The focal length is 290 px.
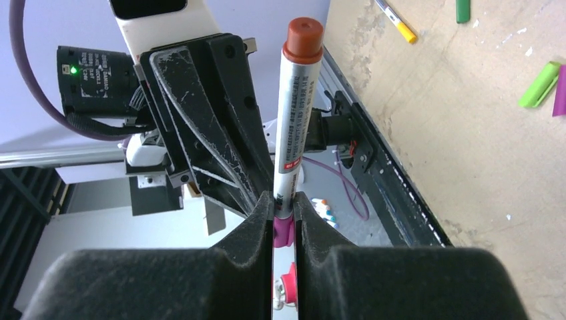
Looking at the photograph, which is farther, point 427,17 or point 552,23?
point 427,17

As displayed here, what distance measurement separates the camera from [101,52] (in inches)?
8.85

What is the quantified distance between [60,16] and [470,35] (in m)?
0.739

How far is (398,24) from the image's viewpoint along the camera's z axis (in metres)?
0.422

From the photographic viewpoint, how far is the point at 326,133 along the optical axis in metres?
0.584

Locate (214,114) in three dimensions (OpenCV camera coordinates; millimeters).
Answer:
(-44, -29, 171)

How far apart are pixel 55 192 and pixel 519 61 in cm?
422.8

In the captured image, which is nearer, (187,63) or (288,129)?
(288,129)

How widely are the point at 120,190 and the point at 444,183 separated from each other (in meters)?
3.807

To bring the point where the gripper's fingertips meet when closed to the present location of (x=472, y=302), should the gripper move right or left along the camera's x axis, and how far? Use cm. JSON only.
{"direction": "right", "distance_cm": 2.1}

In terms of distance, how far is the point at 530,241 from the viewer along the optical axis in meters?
0.281

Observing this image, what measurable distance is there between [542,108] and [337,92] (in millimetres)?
433

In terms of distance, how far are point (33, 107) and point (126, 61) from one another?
708 mm

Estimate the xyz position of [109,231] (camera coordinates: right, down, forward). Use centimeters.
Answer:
(-196.1, 73.8, 313.7)

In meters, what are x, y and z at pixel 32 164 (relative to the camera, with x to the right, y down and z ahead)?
(-0.764, 0.001, 0.849)

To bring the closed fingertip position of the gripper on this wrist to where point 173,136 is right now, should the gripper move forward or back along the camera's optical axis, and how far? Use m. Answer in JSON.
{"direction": "forward", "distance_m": 0.049}

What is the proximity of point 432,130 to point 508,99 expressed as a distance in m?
0.114

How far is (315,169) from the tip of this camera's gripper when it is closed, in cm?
75.4

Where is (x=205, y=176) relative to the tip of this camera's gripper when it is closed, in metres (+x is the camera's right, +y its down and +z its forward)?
(-0.057, -0.007, 0.056)

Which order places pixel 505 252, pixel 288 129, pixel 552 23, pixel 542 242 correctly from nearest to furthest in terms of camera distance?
pixel 288 129, pixel 552 23, pixel 542 242, pixel 505 252

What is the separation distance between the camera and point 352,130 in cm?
59.2

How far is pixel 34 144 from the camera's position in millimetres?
798

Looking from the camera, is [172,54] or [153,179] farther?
[153,179]

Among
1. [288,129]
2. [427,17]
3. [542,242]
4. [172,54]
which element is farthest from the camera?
[427,17]

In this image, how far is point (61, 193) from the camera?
336.7cm

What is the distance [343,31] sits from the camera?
0.616 meters

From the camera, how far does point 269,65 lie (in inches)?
31.30
